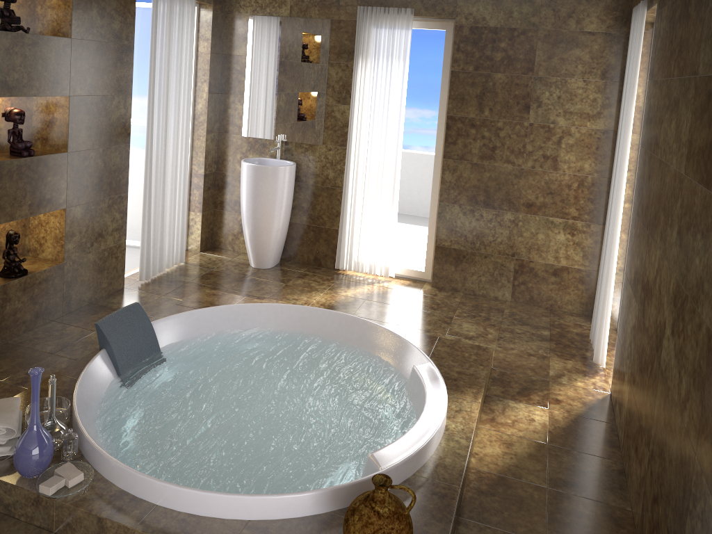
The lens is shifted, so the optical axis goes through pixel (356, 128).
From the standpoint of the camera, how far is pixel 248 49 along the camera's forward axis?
532cm

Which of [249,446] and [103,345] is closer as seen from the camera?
[249,446]

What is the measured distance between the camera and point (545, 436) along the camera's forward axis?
2.95 meters

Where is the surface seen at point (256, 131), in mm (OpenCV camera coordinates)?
(-889, 20, 5353)

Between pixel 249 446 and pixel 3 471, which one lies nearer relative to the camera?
pixel 3 471

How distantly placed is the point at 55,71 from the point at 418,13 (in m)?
2.68

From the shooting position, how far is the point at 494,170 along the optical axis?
4.73m

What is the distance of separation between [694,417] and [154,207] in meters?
3.83

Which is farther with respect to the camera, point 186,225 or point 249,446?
point 186,225

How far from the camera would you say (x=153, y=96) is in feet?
14.6

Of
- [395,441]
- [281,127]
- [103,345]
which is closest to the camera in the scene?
[395,441]

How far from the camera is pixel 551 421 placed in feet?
10.2

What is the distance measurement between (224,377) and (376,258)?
83.2 inches

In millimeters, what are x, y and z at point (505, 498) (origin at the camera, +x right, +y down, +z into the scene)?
(618, 1531, 2490)

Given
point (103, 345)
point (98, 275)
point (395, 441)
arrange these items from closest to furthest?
point (395, 441)
point (103, 345)
point (98, 275)

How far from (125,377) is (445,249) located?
2.66 meters

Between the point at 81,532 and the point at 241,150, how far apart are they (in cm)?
354

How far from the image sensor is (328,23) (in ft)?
16.6

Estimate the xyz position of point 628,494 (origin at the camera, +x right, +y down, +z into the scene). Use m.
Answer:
(1.17, 1.56, 2.57)

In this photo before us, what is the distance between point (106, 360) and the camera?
3027 millimetres

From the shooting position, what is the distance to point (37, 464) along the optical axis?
2196 mm

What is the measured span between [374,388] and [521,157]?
7.34 feet

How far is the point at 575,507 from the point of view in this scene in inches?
97.1
